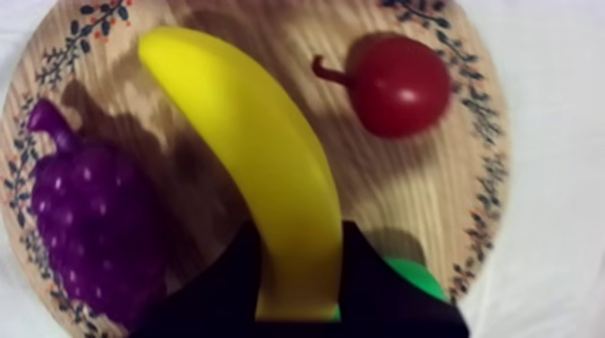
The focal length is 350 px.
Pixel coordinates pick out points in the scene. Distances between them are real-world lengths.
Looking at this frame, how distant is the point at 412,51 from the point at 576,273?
31.1 cm

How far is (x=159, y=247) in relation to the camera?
0.472 feet

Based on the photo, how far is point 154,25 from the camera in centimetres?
13.9

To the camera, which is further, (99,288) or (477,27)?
(477,27)

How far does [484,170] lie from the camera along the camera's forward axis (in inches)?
7.60

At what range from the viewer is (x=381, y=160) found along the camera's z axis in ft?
0.607

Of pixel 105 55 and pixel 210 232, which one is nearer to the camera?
pixel 105 55

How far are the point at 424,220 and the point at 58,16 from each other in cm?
22.7

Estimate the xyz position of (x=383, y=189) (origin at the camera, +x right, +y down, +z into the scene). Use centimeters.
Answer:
(3.9, 1.0, 19.0)

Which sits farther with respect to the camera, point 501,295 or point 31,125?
point 501,295

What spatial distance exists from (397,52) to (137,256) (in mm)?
139

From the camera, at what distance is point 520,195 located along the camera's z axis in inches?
8.58

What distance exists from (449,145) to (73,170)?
0.186 m

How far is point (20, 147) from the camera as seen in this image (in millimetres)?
134

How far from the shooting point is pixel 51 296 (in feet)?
0.518

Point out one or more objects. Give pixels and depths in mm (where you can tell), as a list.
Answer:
- banana (261, 171)
- small red fruit (400, 84): 132 mm
- pear (414, 278)
- board (395, 189): 191 mm
- grapes (86, 216): 116 mm

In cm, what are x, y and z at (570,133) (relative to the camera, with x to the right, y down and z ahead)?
(19.8, -2.8, 21.4)

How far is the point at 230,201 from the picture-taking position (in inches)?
6.90
